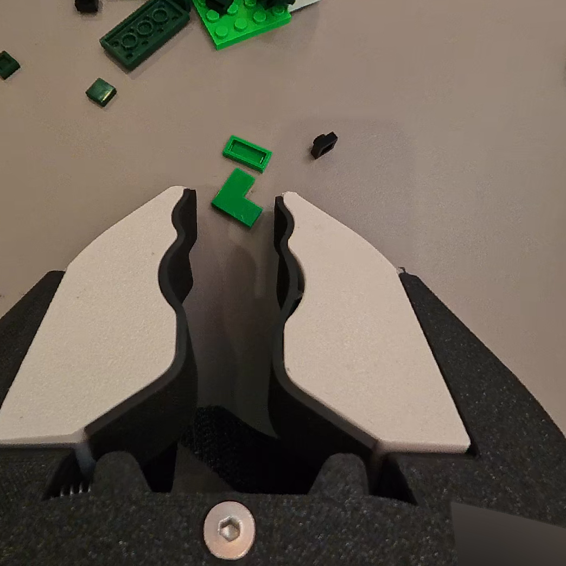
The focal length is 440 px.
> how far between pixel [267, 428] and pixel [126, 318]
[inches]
~2.9 inches
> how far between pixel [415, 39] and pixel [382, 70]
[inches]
~0.8 inches
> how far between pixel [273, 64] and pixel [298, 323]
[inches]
~4.7 inches
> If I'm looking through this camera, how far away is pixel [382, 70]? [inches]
~6.5 inches
